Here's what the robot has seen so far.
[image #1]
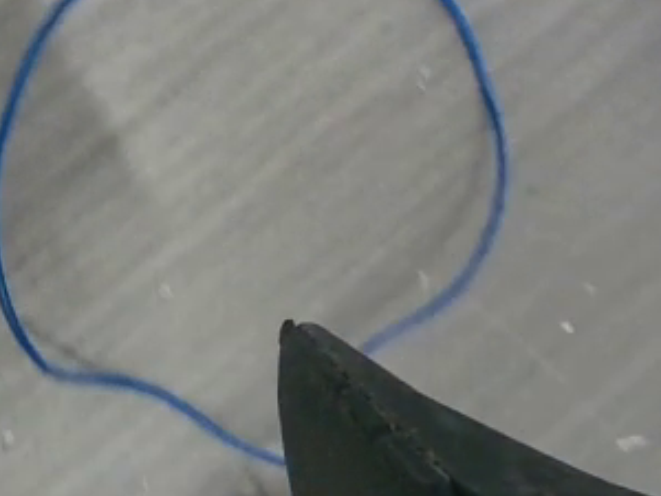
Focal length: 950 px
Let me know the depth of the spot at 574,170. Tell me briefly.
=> Around 9.8 in.
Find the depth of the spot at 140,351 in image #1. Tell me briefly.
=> 7.9 in from the camera.
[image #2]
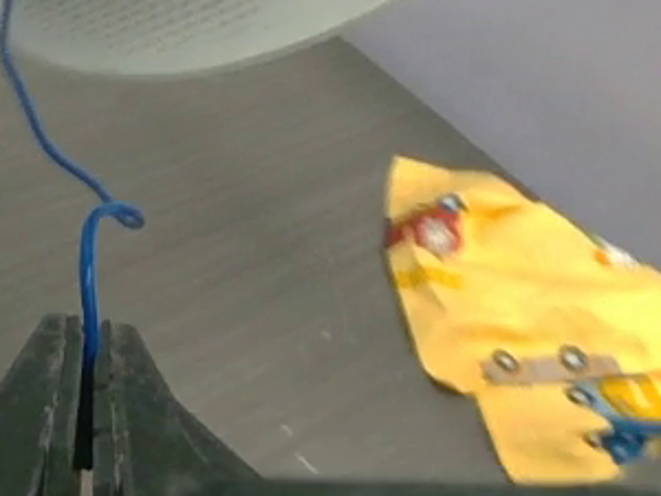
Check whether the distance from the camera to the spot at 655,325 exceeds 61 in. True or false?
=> False
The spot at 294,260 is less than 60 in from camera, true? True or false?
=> True
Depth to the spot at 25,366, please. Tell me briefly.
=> The depth is 4.6 in.
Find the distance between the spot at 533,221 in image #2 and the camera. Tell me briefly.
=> Approximately 29.4 in.
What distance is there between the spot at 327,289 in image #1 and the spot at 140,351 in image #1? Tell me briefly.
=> Approximately 1.8 in.
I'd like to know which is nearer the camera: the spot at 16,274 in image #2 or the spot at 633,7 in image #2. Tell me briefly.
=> The spot at 16,274 in image #2, it seems.
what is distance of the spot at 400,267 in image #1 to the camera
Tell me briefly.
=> It's 9.1 in away.
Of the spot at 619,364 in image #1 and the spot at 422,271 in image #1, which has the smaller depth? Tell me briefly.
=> Closer: the spot at 422,271 in image #1
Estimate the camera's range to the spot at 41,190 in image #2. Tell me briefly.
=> About 24.6 in from the camera.
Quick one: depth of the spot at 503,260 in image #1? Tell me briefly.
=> It's 9.7 in away.
